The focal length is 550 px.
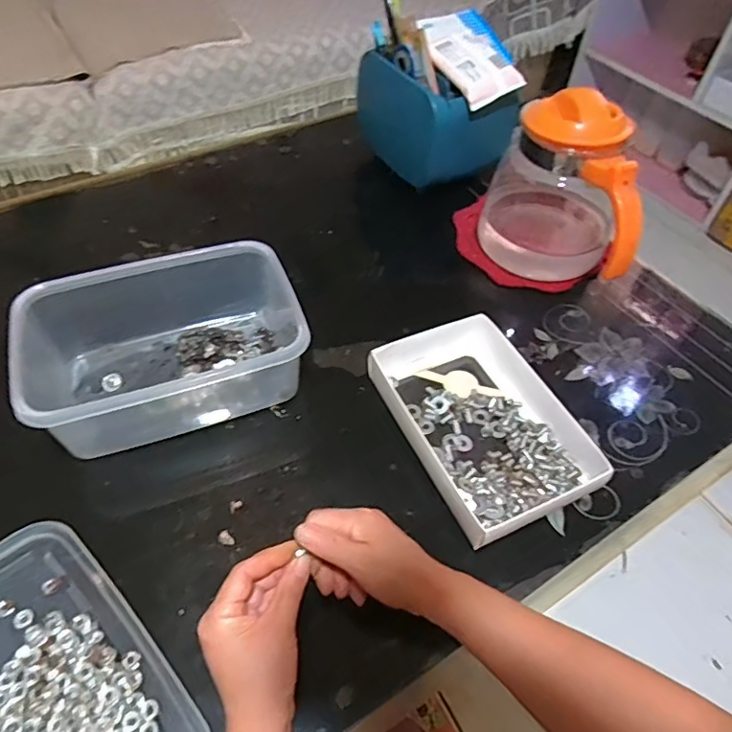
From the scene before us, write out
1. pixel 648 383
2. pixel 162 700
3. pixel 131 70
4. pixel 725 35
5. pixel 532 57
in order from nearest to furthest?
pixel 162 700, pixel 648 383, pixel 131 70, pixel 725 35, pixel 532 57

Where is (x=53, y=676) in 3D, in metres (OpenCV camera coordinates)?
(-0.218, 0.217, 0.381)

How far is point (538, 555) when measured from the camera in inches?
18.32

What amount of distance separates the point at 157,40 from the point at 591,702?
4.504 feet

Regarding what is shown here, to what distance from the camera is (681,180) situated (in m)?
1.603

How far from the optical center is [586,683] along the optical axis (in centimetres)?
35.1

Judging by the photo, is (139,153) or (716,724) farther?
(139,153)

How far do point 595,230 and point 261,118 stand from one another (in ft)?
2.856

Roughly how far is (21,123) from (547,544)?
1.156 meters

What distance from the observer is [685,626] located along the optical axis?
0.860 m

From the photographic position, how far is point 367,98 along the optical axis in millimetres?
751

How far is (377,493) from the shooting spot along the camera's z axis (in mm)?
487

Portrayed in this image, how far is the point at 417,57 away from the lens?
2.177 ft

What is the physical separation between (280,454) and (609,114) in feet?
1.532

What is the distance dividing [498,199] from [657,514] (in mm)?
383

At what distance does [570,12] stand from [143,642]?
5.486 feet

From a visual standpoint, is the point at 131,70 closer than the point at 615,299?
No

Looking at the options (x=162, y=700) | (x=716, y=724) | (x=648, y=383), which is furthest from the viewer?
(x=648, y=383)

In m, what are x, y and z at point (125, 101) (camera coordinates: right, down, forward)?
(-0.484, -0.532, 1.098)

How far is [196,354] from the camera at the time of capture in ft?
1.813

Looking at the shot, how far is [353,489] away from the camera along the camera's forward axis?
488mm

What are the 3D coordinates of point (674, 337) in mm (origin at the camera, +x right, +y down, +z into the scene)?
(349, -32, 619)

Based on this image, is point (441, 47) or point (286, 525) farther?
point (441, 47)
